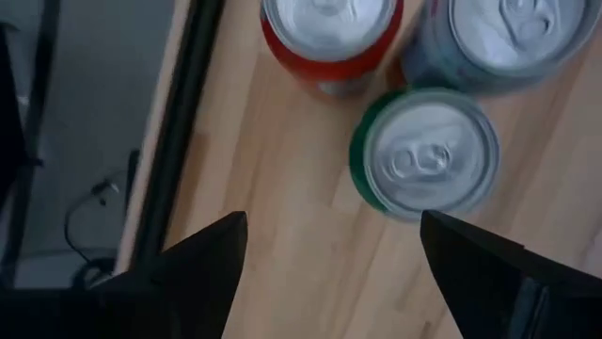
Along the camera's viewing axis, the surface at x=287, y=88 is 24.5cm out.
Looking through the camera, the surface at x=477, y=204 is about 12.3cm away.
The extra depth of the surface at x=14, y=91 over the surface at x=261, y=285 is 84.8cm.
How much farther the surface at x=251, y=170 is than the surface at x=523, y=265 from the camera: 19.2cm.
